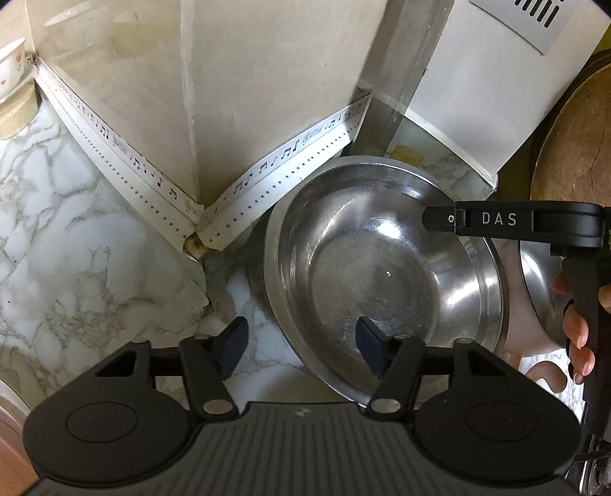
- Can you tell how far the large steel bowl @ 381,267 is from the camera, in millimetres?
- I'd say 231 mm.
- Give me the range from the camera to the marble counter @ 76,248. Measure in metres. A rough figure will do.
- 0.18 m.
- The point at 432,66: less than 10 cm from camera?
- no
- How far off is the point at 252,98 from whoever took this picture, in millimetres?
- It's about 111 mm away.
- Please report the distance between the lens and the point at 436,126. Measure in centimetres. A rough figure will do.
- Maybe 25 cm.
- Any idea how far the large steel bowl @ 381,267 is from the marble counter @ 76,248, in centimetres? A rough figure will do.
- Roughly 26 cm in a straight line.
